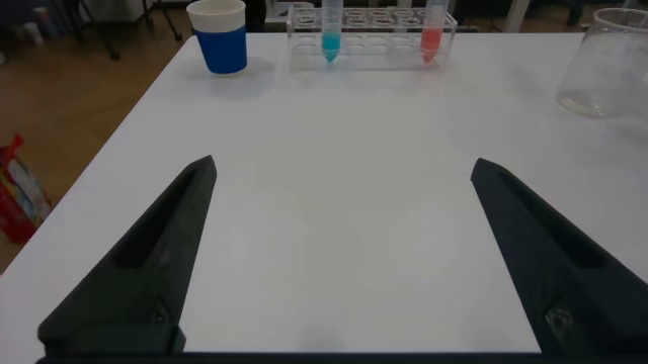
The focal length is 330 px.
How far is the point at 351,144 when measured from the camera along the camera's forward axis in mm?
368

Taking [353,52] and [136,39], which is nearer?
[353,52]

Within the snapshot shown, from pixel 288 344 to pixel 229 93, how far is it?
1.117 ft

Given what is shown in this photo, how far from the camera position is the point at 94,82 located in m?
2.013

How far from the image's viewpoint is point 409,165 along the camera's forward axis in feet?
1.122

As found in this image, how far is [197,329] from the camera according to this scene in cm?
22.2

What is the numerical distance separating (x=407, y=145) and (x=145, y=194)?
0.276 meters

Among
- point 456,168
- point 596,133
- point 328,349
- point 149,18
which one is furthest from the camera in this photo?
point 149,18

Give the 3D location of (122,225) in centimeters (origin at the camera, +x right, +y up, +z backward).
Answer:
(-17.3, -3.9, -28.5)

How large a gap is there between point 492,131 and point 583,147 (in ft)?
0.318

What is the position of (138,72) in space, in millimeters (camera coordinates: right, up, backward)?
(-1171, 707, -2107)

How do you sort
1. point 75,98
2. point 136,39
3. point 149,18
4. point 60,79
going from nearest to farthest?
point 75,98
point 60,79
point 136,39
point 149,18

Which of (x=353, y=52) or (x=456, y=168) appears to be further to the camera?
(x=353, y=52)

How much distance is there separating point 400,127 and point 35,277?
1.219 feet

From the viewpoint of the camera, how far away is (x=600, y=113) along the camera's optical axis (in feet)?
1.304

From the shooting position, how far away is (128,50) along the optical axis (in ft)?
7.783

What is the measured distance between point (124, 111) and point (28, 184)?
78.4 cm

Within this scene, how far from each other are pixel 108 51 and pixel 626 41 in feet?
8.824

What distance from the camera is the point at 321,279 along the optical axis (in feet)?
0.814

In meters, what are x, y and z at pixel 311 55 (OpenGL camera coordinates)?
(-0.012, 0.201, -0.521)

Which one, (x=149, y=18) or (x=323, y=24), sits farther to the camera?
(x=149, y=18)

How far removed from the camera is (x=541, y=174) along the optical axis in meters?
0.332

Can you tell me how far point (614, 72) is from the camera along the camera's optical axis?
1.197ft
